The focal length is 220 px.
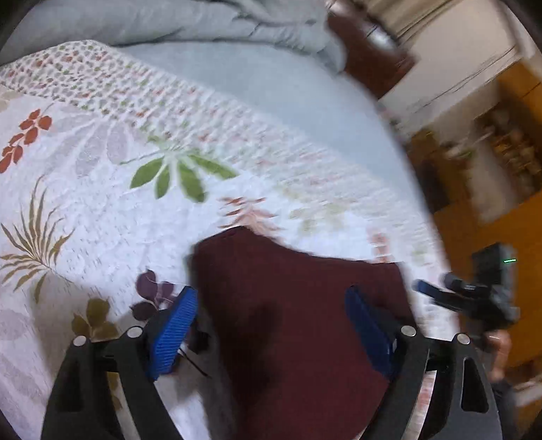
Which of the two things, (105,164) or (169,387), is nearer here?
(169,387)

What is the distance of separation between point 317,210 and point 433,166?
6.515 ft

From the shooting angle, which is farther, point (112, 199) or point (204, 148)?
point (204, 148)

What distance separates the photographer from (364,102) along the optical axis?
1.16m

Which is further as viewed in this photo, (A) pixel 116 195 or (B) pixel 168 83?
(B) pixel 168 83

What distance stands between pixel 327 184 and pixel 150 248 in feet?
1.10

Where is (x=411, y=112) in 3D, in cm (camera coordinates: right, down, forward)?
(137.7, -107.7, 160.9)

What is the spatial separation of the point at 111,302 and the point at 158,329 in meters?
0.11

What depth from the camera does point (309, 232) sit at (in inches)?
12.57

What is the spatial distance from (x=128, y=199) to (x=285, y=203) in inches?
8.45

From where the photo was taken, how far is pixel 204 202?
24.3 centimetres

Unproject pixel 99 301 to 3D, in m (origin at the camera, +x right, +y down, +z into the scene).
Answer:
(-0.143, 0.066, 0.128)

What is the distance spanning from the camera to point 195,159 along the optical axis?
26.3 cm

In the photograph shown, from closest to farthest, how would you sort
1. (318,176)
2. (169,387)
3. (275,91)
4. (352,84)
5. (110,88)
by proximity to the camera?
(169,387) → (110,88) → (318,176) → (275,91) → (352,84)

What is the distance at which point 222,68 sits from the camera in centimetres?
41.3

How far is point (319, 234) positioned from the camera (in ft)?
1.07

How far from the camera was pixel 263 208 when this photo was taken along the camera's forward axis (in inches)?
11.54

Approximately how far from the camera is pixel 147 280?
0.17 meters

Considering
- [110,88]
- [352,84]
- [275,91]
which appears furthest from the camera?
[352,84]

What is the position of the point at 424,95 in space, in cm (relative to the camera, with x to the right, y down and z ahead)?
(145.8, -120.4, 140.8)

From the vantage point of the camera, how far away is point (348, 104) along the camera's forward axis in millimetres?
853

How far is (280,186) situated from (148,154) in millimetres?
197

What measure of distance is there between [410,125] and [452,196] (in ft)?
2.81
